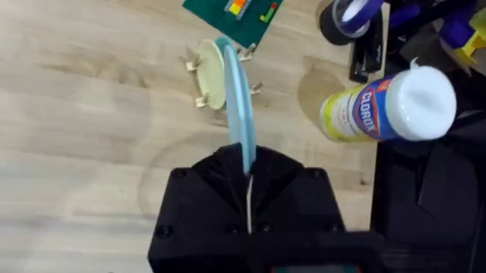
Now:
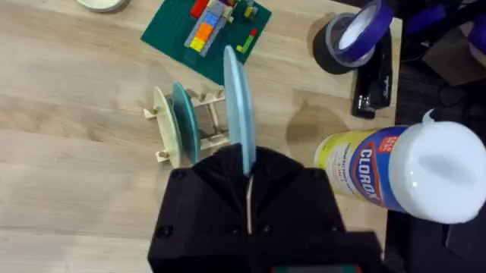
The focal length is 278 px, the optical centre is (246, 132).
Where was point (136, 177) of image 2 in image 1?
[178, 119]
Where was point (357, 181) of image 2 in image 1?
[358, 119]
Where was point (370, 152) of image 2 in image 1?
[370, 93]
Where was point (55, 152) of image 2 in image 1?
[112, 95]
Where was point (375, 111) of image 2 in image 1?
[368, 75]
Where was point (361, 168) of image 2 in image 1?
[362, 107]
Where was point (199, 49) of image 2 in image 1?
[236, 13]
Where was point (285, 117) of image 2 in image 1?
[296, 77]
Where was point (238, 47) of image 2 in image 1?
[261, 17]
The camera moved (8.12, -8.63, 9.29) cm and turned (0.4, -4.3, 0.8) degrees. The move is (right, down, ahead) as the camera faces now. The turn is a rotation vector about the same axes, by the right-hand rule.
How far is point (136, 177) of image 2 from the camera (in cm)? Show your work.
Match in image 1: (178, 119)
Lens distortion: small
Corrected for the turn = (178, 119) rotated by (-0.4, 4.3, -0.8) degrees = (200, 122)
Parallax in x = 200 − 136 = 64 px
Pixels from centre = 200 − 246 = -46 px
Depth = (focal length × move right − pixels from centre × move ahead) ÷ parallax = (278 × 8.12 − (-46) × 9.29) ÷ 64 = (2257.36 − (-427.34)) ÷ 64 = 2684.7 ÷ 64 = 41.9 cm
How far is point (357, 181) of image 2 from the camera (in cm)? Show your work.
Match in image 1: (358, 119)
Lens distortion: small
Corrected for the turn = (358, 119) rotated by (-0.4, 4.3, -0.8) degrees = (383, 119)
Parallax in y = 119 − 181 = -62 px
Pixels from centre = 119 − 132 = -13 px
Depth = (focal length × move down − pixels from centre × move ahead) ÷ parallax = (278 × (-8.63) − (-13) × 9.29) ÷ (-62) = (-2399.14 − (-120.77)) ÷ (-62) = -2278.37 ÷ (-62) = 36.7 cm
